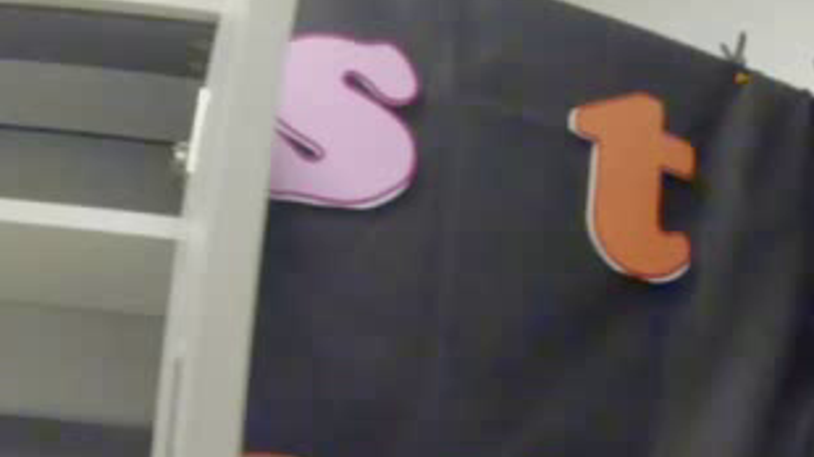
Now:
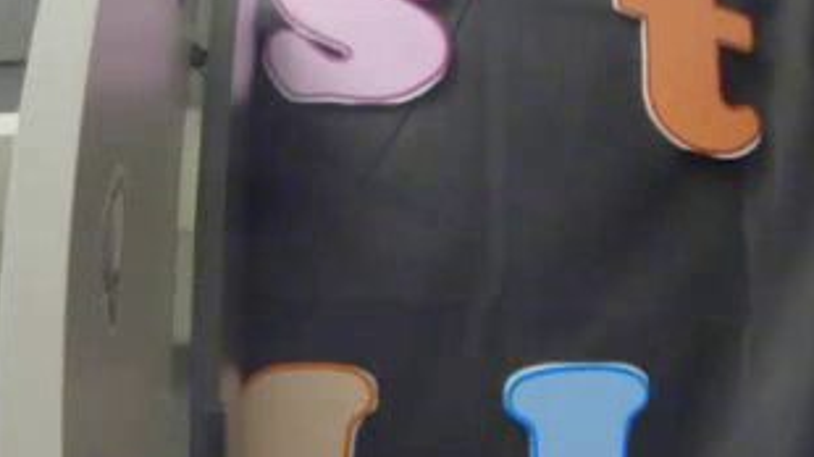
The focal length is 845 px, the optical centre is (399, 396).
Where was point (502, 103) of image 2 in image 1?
[457, 215]
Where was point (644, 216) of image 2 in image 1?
[577, 333]
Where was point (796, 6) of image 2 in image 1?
[738, 134]
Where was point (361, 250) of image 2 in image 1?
[314, 347]
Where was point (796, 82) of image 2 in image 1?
[729, 211]
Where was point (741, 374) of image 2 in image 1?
out of view
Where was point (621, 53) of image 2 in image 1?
[571, 174]
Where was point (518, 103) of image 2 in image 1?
[472, 216]
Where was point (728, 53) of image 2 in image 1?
[669, 180]
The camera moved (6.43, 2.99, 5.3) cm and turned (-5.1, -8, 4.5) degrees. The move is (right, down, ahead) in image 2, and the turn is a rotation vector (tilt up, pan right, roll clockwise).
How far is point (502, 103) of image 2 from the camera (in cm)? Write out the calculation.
Same point in image 1: (457, 215)
Lens distortion: too large to triangulate
Depth by eye ≈ 85.3 cm
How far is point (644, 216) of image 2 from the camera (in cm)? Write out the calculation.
Same point in image 1: (577, 333)
Lens distortion: too large to triangulate
Depth by eye ≈ 86.8 cm
